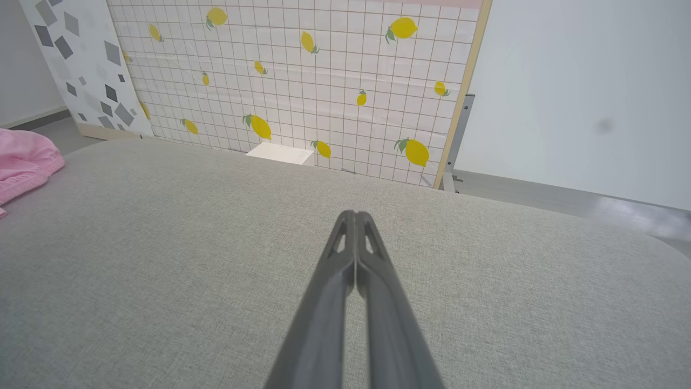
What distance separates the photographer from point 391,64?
76.2 centimetres

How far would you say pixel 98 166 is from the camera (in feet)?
1.409

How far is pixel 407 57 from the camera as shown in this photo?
0.743 meters

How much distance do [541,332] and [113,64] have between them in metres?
1.488

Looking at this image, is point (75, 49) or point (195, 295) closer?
point (195, 295)

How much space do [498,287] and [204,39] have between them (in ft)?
3.486

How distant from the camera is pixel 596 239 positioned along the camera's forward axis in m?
0.342

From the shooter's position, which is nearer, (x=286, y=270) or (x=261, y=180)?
(x=286, y=270)

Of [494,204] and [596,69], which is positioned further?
[596,69]

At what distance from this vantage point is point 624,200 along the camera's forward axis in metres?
0.937

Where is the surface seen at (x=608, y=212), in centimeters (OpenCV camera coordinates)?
(97.8, 6.5, 96.9)

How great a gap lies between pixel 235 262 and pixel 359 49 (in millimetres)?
711

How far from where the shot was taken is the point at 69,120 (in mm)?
1502

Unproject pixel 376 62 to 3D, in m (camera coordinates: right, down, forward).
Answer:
(0.086, -0.384, 0.772)

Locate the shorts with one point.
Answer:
(25, 160)

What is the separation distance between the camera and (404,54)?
74.2cm

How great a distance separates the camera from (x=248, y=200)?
0.361m

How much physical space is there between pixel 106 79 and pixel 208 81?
0.516 metres
